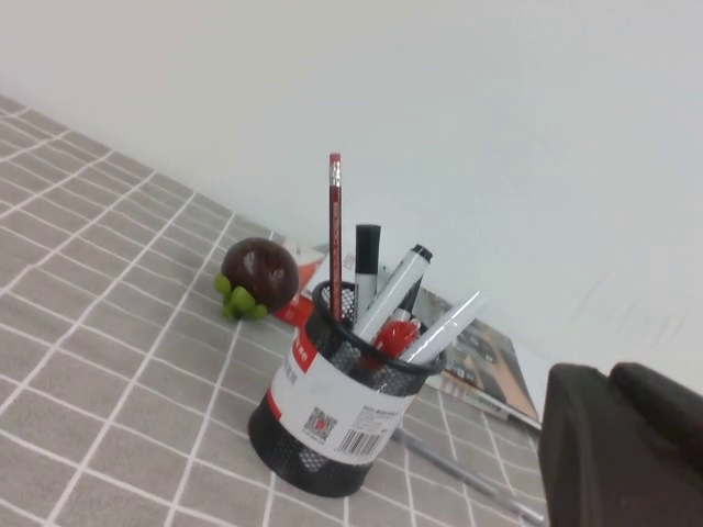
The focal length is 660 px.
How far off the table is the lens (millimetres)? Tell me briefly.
The camera is 240 mm above the table.

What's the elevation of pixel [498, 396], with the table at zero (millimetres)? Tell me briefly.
Measured up from the table, pixel [498, 396] is at 22 mm.

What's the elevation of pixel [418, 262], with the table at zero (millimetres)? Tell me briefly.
Pixel [418, 262] is 142 mm above the table.

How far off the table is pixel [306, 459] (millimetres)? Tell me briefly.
Relative to the table, the height of pixel [306, 459] is 19 mm.

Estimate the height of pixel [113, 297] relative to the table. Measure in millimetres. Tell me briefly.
Measured up from the table, pixel [113, 297] is at 0 mm.

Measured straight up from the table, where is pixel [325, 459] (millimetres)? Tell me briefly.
Measured up from the table, pixel [325, 459] is at 24 mm.

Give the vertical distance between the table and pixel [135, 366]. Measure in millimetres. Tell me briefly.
Relative to the table, the height of pixel [135, 366] is 0 mm.

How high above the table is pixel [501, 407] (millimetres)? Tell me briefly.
Measured up from the table, pixel [501, 407] is at 16 mm.

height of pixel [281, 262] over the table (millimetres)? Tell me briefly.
Measured up from the table, pixel [281, 262] is at 57 mm.

